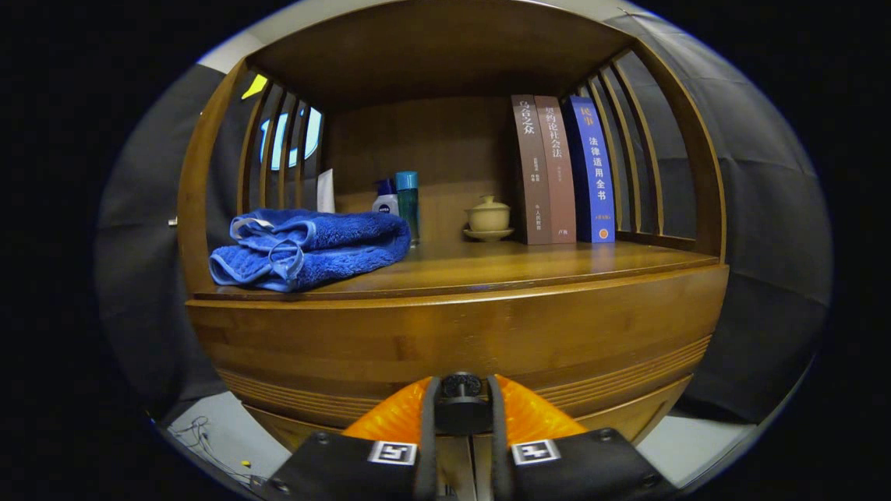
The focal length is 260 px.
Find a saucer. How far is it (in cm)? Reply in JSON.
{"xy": [486, 235], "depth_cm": 40.3}
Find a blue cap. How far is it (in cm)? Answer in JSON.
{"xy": [407, 178], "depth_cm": 37.4}
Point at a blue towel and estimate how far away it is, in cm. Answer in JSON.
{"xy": [313, 259], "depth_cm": 16.0}
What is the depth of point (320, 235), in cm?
17.6
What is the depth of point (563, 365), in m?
0.144
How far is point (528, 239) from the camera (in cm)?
33.8
